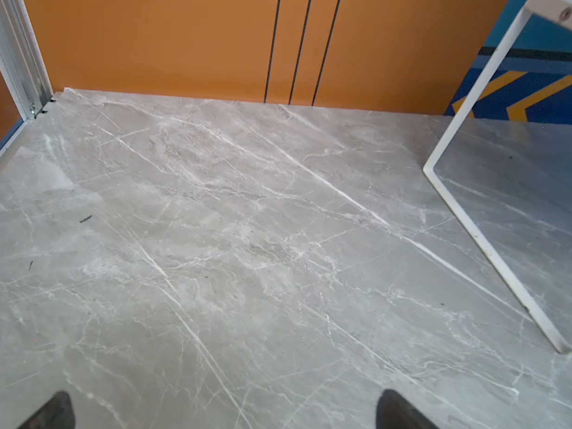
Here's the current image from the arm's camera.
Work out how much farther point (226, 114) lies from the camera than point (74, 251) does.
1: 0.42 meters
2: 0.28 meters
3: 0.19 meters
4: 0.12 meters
3
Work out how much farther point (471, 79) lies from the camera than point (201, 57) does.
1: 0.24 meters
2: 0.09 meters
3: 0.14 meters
2
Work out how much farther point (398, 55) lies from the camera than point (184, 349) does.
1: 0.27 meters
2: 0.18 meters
1
